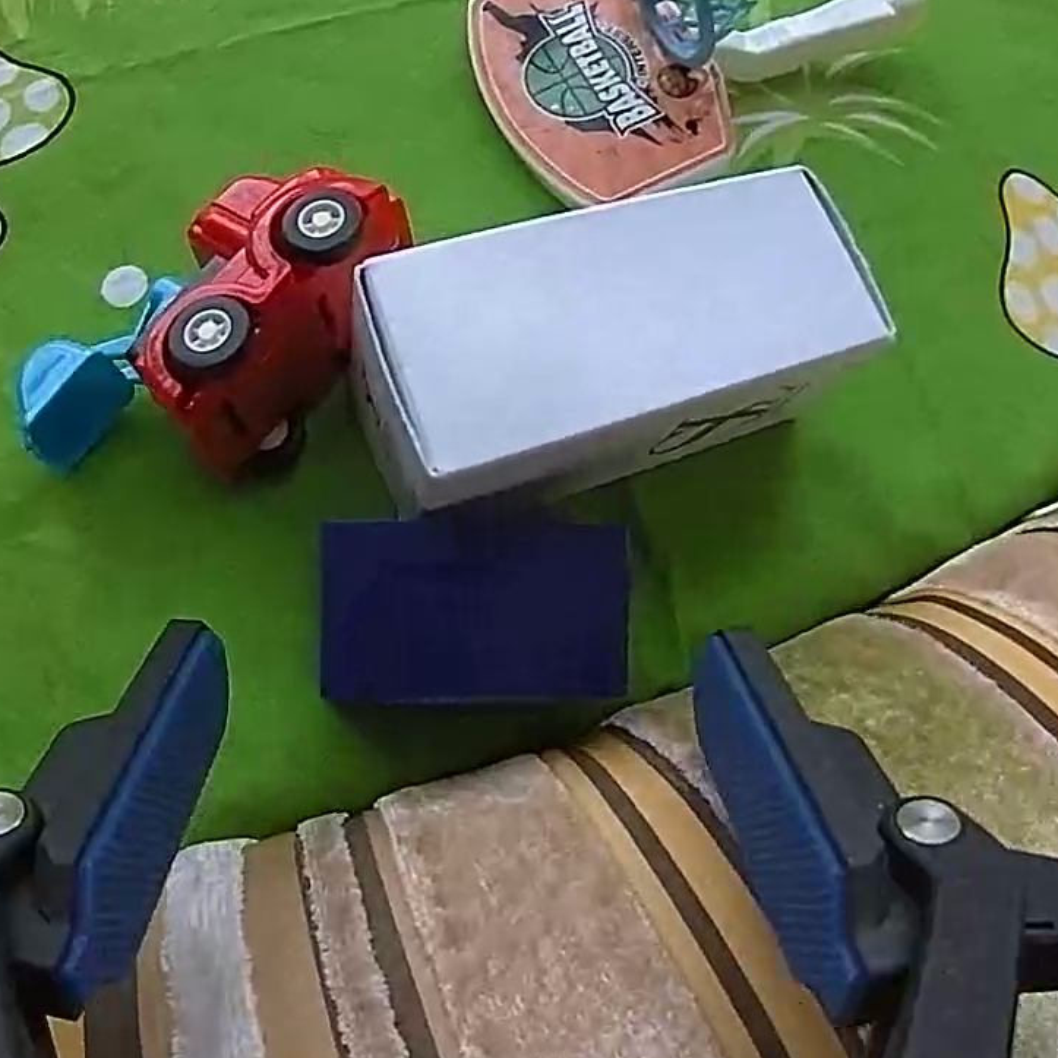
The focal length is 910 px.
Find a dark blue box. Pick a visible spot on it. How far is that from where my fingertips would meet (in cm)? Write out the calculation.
Where the fingertips would meet: at (453, 636), depth ≈ 13.1 cm
Dark blue box: at (476, 615), depth ≈ 13.4 cm
Ahead = object depth - fingertip depth = 13.4 - 13.1 = 0.3 cm
Right of the fingertips ≈ 0.3 cm
Down from the fingertips ≈ -0.2 cm
Total distance = √(ahead² + right² + down²) = √(0.3² + 0.3² + (-0.2)²) = 0.5 cm
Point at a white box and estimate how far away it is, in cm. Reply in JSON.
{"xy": [619, 341], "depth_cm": 13.1}
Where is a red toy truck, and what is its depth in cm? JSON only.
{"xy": [268, 312], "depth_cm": 13.8}
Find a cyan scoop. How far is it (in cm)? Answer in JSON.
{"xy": [70, 400], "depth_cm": 14.7}
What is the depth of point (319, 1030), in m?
0.087
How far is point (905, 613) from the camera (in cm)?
14.8
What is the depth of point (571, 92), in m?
0.185
